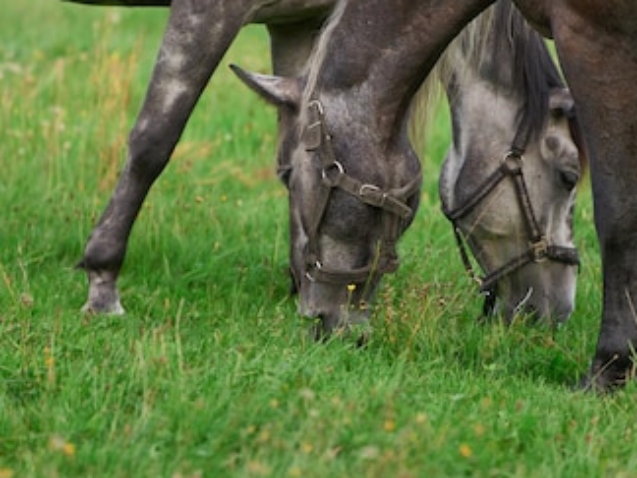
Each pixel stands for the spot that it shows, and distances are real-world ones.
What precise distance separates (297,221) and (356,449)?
131 inches

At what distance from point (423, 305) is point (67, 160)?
16.8 feet

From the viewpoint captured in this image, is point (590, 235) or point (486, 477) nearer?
point (486, 477)

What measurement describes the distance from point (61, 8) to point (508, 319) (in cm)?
1316

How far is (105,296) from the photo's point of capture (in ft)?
39.4

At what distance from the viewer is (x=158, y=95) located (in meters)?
11.9

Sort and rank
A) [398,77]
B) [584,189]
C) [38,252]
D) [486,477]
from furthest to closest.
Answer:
1. [584,189]
2. [38,252]
3. [398,77]
4. [486,477]

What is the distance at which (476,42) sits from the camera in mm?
11503

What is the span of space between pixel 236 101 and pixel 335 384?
9.96m

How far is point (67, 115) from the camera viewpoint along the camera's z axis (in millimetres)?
17828

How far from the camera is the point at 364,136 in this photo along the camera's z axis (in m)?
10.8

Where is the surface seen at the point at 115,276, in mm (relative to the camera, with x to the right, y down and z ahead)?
(-793, 145, 12067)

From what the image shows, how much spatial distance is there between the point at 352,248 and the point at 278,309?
112 cm

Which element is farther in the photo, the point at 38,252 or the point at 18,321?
the point at 38,252

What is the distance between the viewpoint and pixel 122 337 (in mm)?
10506

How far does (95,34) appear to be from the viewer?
21.1 m

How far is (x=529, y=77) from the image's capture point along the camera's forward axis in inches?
449

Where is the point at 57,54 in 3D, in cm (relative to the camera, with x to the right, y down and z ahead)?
(-179, -127, 2123)

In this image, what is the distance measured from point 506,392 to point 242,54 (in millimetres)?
12245

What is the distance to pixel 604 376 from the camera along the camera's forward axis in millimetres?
10076

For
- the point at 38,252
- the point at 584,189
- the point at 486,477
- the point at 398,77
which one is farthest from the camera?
the point at 584,189

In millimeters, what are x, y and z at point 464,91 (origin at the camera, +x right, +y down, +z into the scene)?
(548, -551, 11538)

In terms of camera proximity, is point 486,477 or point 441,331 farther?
point 441,331
